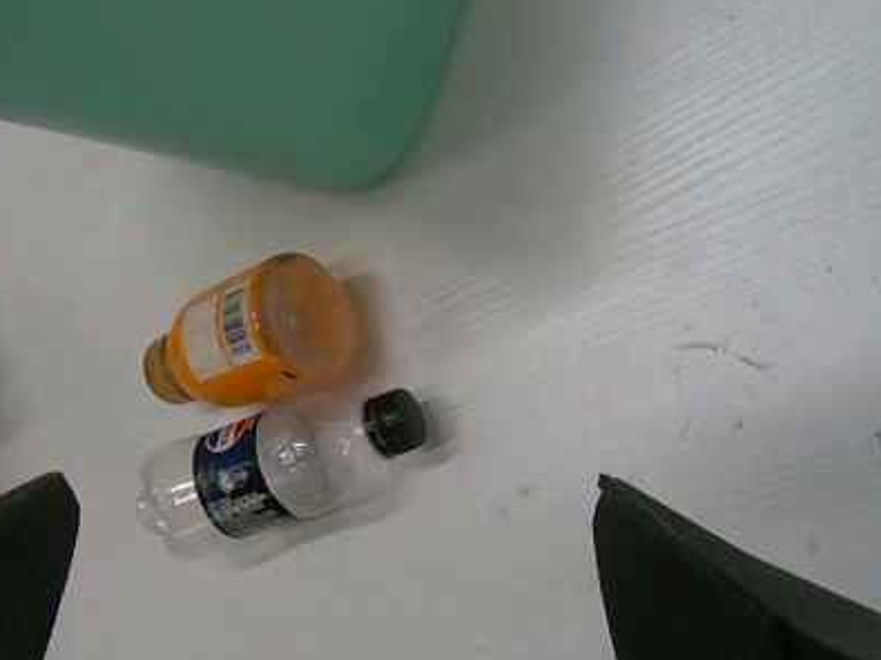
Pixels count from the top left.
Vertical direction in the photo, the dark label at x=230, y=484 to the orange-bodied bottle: up.
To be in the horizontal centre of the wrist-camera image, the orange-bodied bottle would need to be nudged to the right.
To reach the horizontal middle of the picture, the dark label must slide right.
